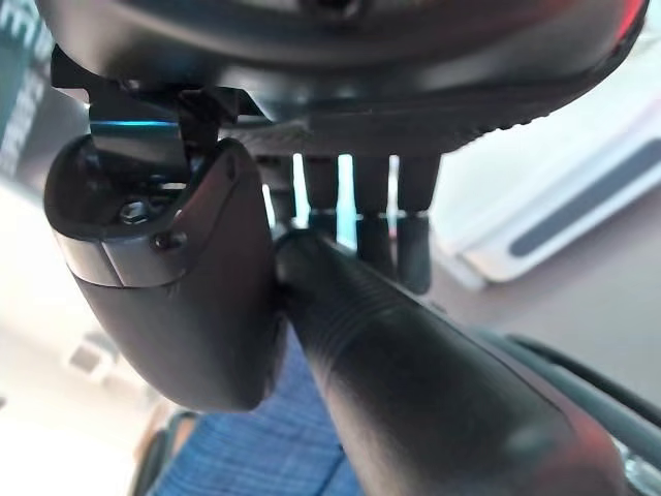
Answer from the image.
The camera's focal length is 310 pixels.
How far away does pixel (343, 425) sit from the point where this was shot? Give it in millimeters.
Maybe 66 mm.

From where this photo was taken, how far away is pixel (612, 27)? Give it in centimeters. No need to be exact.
Close to 5 cm.

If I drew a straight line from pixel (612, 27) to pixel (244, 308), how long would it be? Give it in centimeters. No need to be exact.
About 8 cm.

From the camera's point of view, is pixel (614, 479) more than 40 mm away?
Yep

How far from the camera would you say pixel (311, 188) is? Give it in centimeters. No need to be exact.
It's 13 cm away.

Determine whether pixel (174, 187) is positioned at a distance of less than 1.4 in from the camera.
Nope

